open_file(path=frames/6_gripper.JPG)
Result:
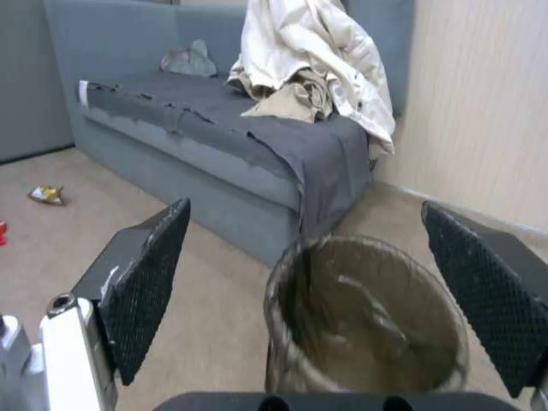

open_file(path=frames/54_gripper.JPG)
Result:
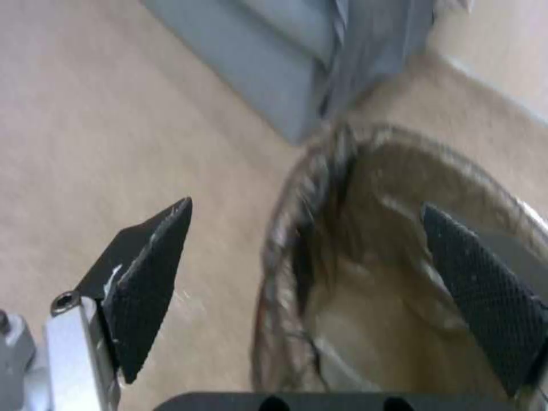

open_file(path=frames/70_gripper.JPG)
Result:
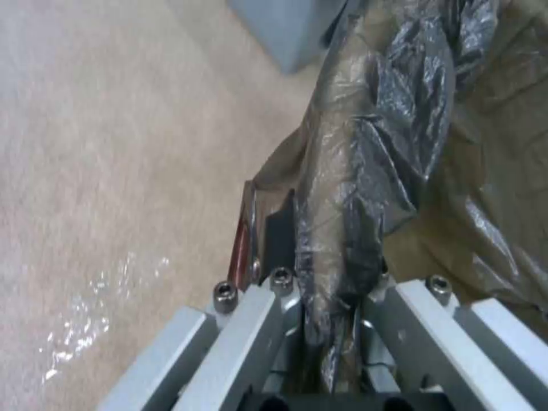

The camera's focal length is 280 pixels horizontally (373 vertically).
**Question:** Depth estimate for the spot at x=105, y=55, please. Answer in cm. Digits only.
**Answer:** 39.9

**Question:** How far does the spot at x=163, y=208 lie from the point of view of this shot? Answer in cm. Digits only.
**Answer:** 35.4

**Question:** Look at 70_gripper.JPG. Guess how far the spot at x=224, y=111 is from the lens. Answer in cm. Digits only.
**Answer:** 43.8

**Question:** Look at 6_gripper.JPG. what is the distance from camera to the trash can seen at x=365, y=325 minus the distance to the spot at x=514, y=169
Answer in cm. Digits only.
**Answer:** -53.2

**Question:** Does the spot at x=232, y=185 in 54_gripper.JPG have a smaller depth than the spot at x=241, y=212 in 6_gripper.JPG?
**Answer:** Yes.

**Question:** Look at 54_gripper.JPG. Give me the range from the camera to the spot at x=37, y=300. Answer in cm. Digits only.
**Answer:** 35.2

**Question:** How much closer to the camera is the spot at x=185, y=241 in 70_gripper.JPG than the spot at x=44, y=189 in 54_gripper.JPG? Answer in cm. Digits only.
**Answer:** 8.9

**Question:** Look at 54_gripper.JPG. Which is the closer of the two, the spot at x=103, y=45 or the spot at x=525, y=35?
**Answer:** spot at x=103, y=45

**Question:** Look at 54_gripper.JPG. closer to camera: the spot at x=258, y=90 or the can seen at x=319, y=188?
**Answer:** can seen at x=319, y=188

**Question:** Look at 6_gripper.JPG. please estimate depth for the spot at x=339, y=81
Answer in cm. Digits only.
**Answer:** 92.0

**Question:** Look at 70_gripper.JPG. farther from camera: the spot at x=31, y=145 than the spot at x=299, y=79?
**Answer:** No.

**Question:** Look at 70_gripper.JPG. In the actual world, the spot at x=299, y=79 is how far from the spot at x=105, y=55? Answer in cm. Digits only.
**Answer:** 31.3

